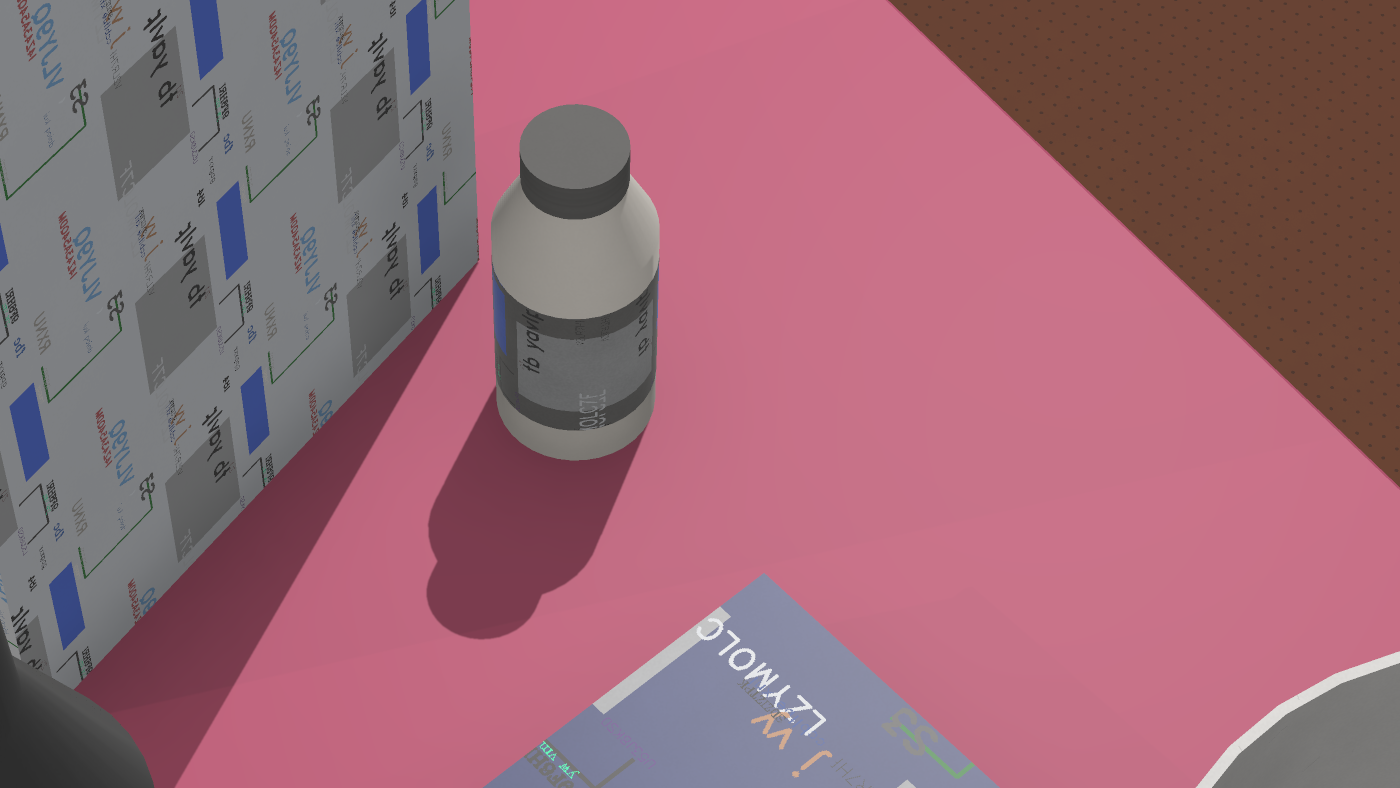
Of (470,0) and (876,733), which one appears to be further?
(470,0)

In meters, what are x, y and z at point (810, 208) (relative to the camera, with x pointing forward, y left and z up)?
(1.097, -0.034, 0.057)

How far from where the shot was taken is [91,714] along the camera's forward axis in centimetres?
74.6

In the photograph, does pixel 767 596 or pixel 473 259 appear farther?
pixel 473 259

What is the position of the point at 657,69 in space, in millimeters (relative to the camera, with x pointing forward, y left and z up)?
(1129, 13, 103)

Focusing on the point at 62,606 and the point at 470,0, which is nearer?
the point at 62,606

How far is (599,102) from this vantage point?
44.11 inches

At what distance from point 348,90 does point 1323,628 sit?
31.4 cm

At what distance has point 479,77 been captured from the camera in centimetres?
112.5

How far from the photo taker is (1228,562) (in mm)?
1023

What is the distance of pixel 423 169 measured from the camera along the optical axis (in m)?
1.02

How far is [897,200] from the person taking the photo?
1.10 metres

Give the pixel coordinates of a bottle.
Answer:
(575,289)

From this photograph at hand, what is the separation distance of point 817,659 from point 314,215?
183 millimetres

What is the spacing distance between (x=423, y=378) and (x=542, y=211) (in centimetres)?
10.7

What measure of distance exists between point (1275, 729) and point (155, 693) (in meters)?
0.32

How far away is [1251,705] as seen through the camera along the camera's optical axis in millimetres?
995

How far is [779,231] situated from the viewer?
109.1 centimetres
